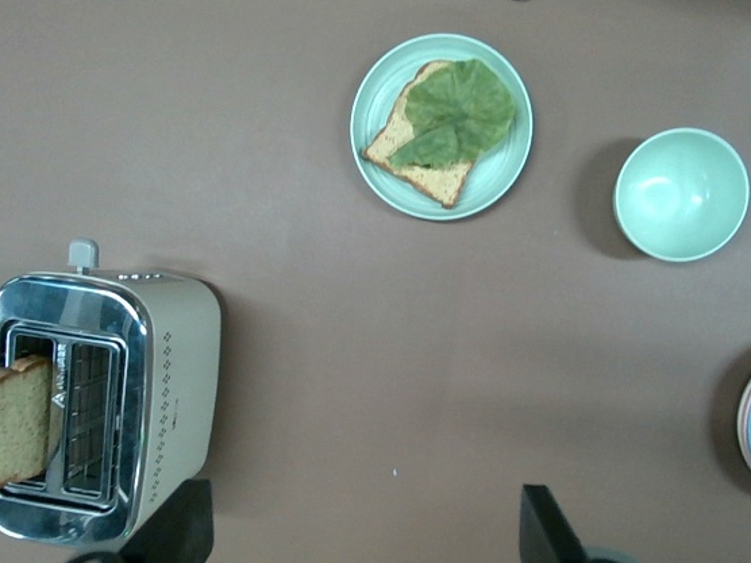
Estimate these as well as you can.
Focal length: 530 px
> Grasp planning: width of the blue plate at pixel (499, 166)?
Something like 19.9 centimetres.
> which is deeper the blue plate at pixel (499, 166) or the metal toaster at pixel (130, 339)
The blue plate is deeper.
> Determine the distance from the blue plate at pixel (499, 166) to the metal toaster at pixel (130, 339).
roughly 41.5 centimetres
